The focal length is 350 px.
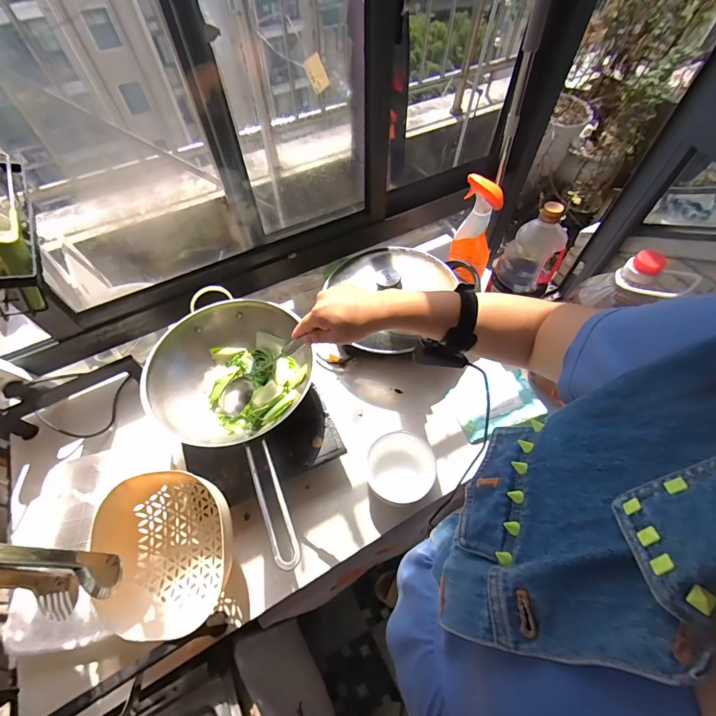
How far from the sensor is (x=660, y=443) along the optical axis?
0.646 feet

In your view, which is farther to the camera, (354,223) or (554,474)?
(354,223)

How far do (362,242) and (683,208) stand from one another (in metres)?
1.405

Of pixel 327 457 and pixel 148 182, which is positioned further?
pixel 148 182

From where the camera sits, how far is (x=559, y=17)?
0.650 metres

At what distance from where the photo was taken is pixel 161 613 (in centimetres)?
50.9

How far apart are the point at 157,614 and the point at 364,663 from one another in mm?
888

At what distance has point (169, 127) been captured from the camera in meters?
1.596

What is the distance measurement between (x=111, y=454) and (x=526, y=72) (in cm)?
115.5

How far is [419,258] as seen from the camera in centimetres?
83.4

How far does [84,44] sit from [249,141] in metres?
0.740

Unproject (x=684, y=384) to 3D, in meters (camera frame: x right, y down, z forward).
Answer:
(0.182, 0.015, 0.199)

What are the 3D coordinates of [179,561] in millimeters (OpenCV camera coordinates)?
(-291, 331, 555)

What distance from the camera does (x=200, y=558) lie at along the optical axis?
1.809 ft

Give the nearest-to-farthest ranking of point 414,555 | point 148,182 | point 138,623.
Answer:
point 414,555 → point 138,623 → point 148,182

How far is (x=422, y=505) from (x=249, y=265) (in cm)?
62.4

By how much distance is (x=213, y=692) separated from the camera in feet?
1.648

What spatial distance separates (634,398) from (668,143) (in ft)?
4.915

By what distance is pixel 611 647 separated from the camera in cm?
16.1

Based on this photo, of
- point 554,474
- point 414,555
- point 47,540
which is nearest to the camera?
point 554,474

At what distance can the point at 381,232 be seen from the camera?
89.5 centimetres

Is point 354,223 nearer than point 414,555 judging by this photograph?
No

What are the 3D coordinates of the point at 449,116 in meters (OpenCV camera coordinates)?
(0.525, -1.398, 2.081)
